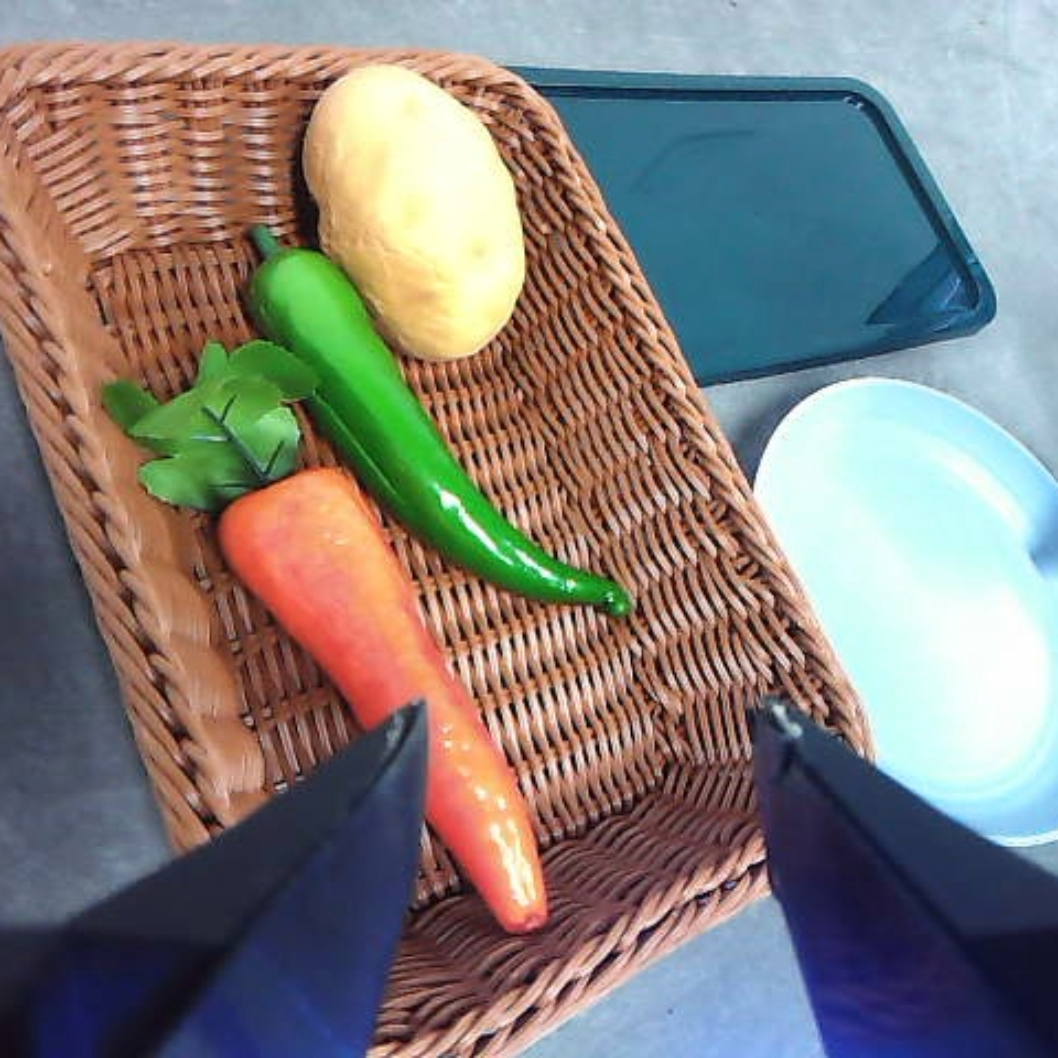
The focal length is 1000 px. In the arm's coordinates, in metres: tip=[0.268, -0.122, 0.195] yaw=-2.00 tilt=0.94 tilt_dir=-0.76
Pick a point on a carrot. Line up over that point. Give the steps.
Carrot: pixel (305, 545)
Spot straight below the gripper: (328, 927)
Gap right in the picture: about -0.028 m
Gap up in the picture: about 0.087 m
Picture right, in the arm's axes = (cos(yaw), sin(yaw)) = (cos(-2.00), sin(-2.00)) = (-0.416, -0.909)
Picture up, in the arm's axes = (-sin(yaw), cos(yaw)) = (0.909, -0.416)
Move = gap right * picture right + gap up * picture up = -0.028 * (-0.416, -0.909) + 0.087 * (0.909, -0.416) = (0.091, -0.011) m
Target = tip + move = (0.268, -0.122) + (0.091, -0.011) = (0.359, -0.133) m
Distance to move = sqrt(0.091^2 + (-0.011)^2) = 0.092 m
Already lined up (within 0.02 m)? 0.092 >= 0.02, so no
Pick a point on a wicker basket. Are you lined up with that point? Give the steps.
Wicker basket: pixel (115, 166)
Spot straight below the gripper: (328, 927)
Gap right in the picture: about -0.101 m
Gap up in the picture: about 0.211 m
Picture right, in the arm's axes = (cos(yaw), sin(yaw)) = (cos(-2.00), sin(-2.00)) = (-0.416, -0.909)
Picture up, in the arm's axes = (-sin(yaw), cos(yaw)) = (0.909, -0.416)
Move = gap right * picture right + gap up * picture up = -0.101 * (-0.416, -0.909) + 0.211 * (0.909, -0.416) = (0.234, 0.004) m
Target = tip + move = (0.268, -0.122) + (0.234, 0.004) = (0.502, -0.118) m
Distance to move = sqrt(0.234^2 + 0.004^2) = 0.234 m
Lined up (within 0.02 m)? 0.234 >= 0.02, so no
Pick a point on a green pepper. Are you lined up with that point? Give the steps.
Green pepper: pixel (305, 303)
Spot straight below the gripper: (328, 927)
Gap right in the picture: about -0.039 m
Gap up in the picture: about 0.174 m
Picture right, in the arm's axes = (cos(yaw), sin(yaw)) = (cos(-2.00), sin(-2.00)) = (-0.416, -0.909)
Picture up, in the arm's axes = (-sin(yaw), cos(yaw)) = (0.909, -0.416)
Move = gap right * picture right + gap up * picture up = -0.039 * (-0.416, -0.909) + 0.174 * (0.909, -0.416) = (0.174, -0.037) m
Target = tip + move = (0.268, -0.122) + (0.174, -0.037) = (0.442, -0.159) m
Distance to move = sqrt(0.174^2 + (-0.037)^2) = 0.178 m
Lined up (within 0.02 m)? 0.178 >= 0.02, so no
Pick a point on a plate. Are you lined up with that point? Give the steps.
Plate: pixel (933, 541)
Spot straight below the gripper: (328, 927)
Gap right in the picture: about 0.245 m
Gap up in the picture: about 0.173 m
Picture right, in the arm's axes = (cos(yaw), sin(yaw)) = (cos(-2.00), sin(-2.00)) = (-0.416, -0.909)
Picture up, in the arm's axes = (-sin(yaw), cos(yaw)) = (0.909, -0.416)
Move = gap right * picture right + gap up * picture up = 0.245 * (-0.416, -0.909) + 0.173 * (0.909, -0.416) = (0.055, -0.295) m
Target = tip + move = (0.268, -0.122) + (0.055, -0.295) = (0.323, -0.417) m
Distance to move = sqrt(0.055^2 + (-0.295)^2) = 0.300 m
Lined up (within 0.02 m)? 0.300 >= 0.02, so no
